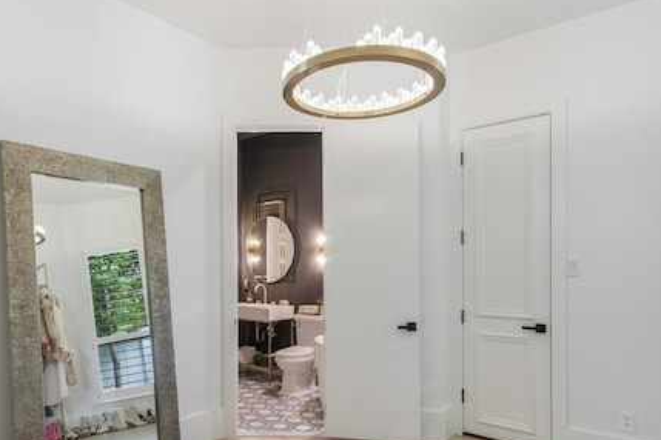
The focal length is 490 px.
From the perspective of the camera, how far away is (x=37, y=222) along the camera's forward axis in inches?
99.8

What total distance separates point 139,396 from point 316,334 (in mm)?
2760

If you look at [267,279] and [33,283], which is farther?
[267,279]

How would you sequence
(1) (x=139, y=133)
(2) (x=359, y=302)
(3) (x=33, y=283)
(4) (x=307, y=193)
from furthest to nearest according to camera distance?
(4) (x=307, y=193)
(2) (x=359, y=302)
(1) (x=139, y=133)
(3) (x=33, y=283)

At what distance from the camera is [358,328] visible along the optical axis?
375 cm

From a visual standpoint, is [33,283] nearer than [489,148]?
Yes

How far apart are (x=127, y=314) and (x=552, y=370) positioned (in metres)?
2.96

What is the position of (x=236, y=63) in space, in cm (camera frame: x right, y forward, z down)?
(-75, 388, -123)

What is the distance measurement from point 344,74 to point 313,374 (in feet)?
10.4

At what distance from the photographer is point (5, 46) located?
2.49m

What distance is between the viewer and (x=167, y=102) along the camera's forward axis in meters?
3.42

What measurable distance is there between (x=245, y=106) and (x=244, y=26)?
58 cm

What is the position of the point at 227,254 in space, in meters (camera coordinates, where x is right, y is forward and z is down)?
(-0.81, 3.75, 0.27)

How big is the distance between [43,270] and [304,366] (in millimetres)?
3034

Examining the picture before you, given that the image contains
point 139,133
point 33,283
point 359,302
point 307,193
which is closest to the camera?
point 33,283

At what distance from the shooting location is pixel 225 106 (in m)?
3.83

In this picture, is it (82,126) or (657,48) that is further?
(657,48)

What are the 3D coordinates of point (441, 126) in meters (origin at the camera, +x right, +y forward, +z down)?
(0.84, 4.04, -0.72)

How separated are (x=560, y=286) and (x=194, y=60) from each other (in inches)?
122

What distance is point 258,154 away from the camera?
649 centimetres

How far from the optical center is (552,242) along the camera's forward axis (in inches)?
146

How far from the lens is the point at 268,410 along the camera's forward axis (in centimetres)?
445

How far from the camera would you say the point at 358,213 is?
151 inches
